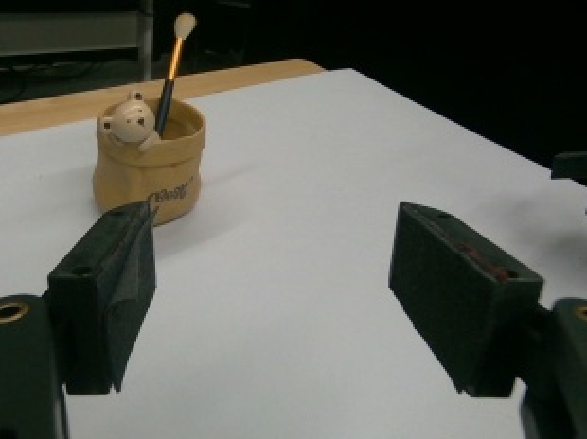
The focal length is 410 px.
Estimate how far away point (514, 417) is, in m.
0.252
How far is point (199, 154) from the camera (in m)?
0.312
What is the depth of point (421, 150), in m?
0.508
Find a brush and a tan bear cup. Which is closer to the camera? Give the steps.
Brush: at (186, 19), depth ≈ 32.1 cm
Tan bear cup: at (146, 167), depth ≈ 28.4 cm
Comparison: 28.4 < 32.1
Closer to the camera: tan bear cup
